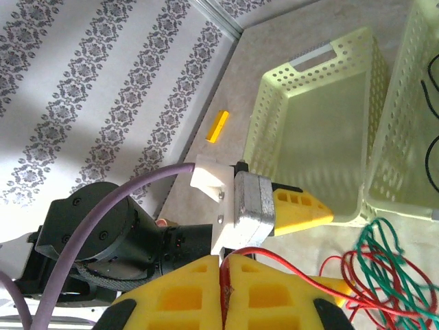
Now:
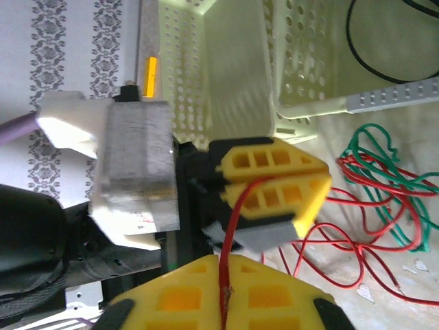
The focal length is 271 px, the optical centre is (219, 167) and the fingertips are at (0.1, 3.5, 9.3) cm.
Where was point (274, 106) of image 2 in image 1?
[362, 195]
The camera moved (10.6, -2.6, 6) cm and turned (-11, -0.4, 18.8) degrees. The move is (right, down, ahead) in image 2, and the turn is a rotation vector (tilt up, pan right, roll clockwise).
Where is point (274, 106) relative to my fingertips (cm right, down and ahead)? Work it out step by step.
In image 1: (362, 195)
Lens distortion: small
Without the rotation = (362, 195) rotated by (11, 0.4, -18.8) degrees = (359, 95)
Shift in x = 359 - 274 = 85 px
Pixels from centre = 359 - 219 = 140 px
Depth = (focal length * move right - pixels from centre * move ahead) / shift = (271 * 10.6 - 140 * 6) / 85 = (2872.6 - 840) / 85 = 2032.6 / 85 = 23.9 cm
Right of the camera = (x - centre x) * depth / focal length = (274 - 219) * 23.9 / 271 = 4.9 cm
Down from the camera = (y - centre y) * depth / focal length = (106 - 167) * 23.9 / 271 = -5.4 cm
From the fingertips = (right, down, depth) - fingertips = (4.9, -5.4, 23.9) - (0.1, 3.5, 9.3) = (4.8, -8.9, 14.6) cm
Is that point where the fingertips would close? no
